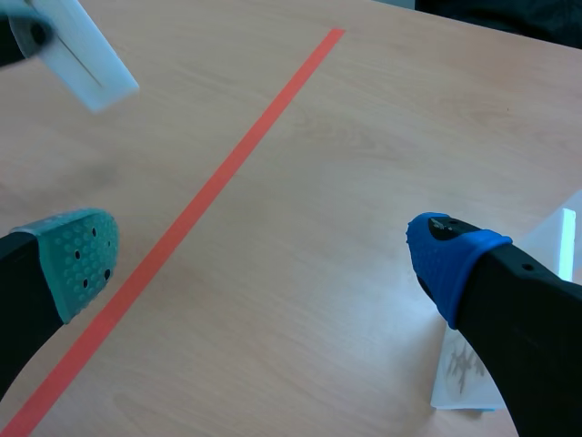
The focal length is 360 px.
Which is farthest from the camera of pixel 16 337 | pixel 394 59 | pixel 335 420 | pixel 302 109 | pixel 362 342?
pixel 394 59

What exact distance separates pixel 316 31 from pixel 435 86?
0.199m

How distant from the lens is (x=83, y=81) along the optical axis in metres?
0.288

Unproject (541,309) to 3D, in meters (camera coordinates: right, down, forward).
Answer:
(0.046, 0.018, 0.067)

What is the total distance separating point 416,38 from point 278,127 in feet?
0.876

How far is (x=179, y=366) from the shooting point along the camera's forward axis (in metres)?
0.291

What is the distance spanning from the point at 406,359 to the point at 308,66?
0.386 meters

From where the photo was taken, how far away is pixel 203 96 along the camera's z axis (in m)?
0.460

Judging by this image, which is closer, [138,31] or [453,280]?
[453,280]

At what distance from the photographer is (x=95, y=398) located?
0.913 feet

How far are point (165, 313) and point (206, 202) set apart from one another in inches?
4.71

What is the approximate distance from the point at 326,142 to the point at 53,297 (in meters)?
0.359

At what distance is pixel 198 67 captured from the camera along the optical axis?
49.1 centimetres

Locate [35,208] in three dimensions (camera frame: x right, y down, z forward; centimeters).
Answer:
(-27.7, -0.9, 37.2)

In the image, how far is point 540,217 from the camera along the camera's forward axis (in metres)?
0.361

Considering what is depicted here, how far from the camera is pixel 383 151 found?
1.340 ft

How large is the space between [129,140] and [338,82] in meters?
0.274

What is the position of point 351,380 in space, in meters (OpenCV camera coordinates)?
(0.044, 0.132, 0.285)

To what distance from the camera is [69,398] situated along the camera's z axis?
278 mm

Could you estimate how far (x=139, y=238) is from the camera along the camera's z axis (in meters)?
0.353

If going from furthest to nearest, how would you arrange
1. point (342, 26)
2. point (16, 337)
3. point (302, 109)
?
1. point (342, 26)
2. point (302, 109)
3. point (16, 337)

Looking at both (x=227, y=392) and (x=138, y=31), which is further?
(x=138, y=31)

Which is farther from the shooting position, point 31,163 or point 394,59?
point 394,59
